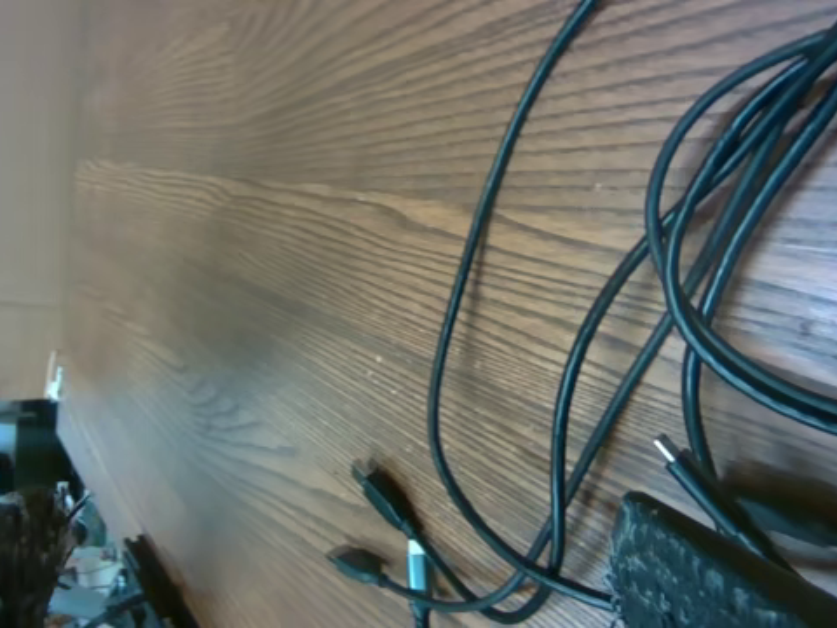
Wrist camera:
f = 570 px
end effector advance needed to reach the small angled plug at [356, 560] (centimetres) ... 14
